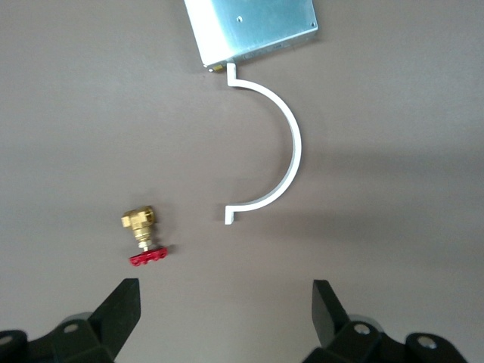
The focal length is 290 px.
- lens-to-white curved bracket seen at (240,207) distance: 375 mm
- axial distance tip to the brass valve seen at (138,219): 226 mm
- Hand cam up/down from the tool axis for the white curved bracket seen at (240,207): up
- the white curved bracket seen at (240,207) L-R distance from jaws: 5 mm to the right
